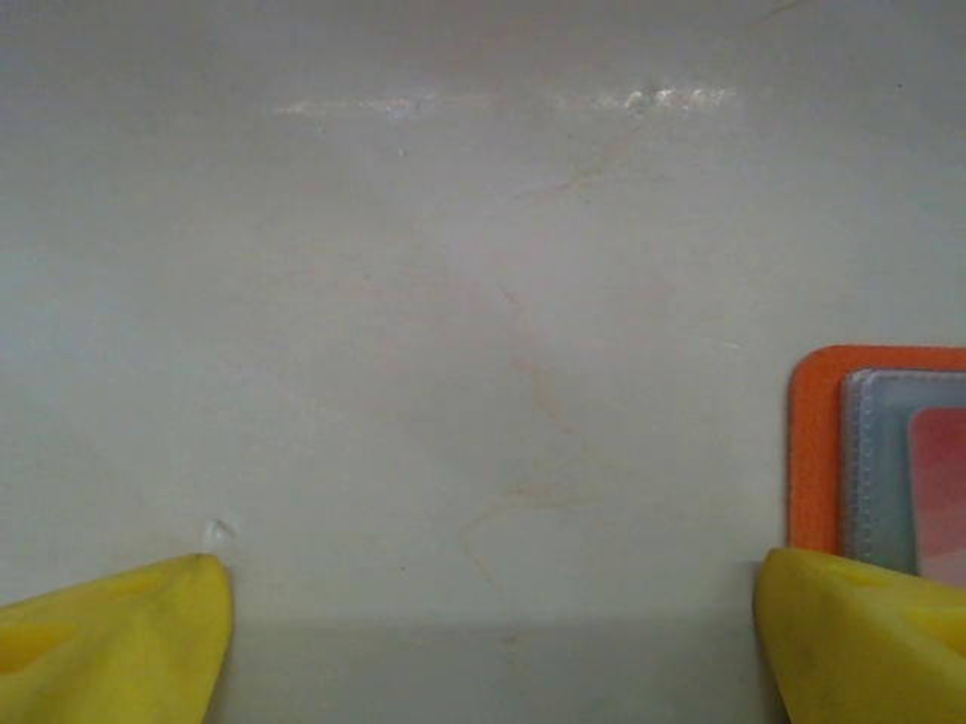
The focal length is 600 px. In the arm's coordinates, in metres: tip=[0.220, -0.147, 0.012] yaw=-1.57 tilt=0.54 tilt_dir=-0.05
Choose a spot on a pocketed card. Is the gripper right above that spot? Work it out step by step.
Pocketed card: pixel (938, 430)
Going straight down, the gripper lands at: (493, 580)
Offset right in the picture ≈ 0.072 m
Offset up in the picture ≈ 0.023 m
Picture right, in the arm's axes = (cos(yaw), sin(yaw)) = (cos(-1.57), sin(-1.57)) = (0.001, -1.000)
Picture up, in the arm's axes = (-sin(yaw), cos(yaw)) = (1.000, 0.001)
Move = offset right · picture right + offset up · picture up = 0.072 · (0.001, -1.000) + 0.023 · (1.000, 0.001) = (0.023, -0.072) m
Target = tip + move = (0.220, -0.147) + (0.023, -0.072) = (0.243, -0.219) m
Length of the move = √(0.023² + (-0.072)²) = 0.076 m
Lined up (within 0.02 m)? 0.076 ≥ 0.02, so no
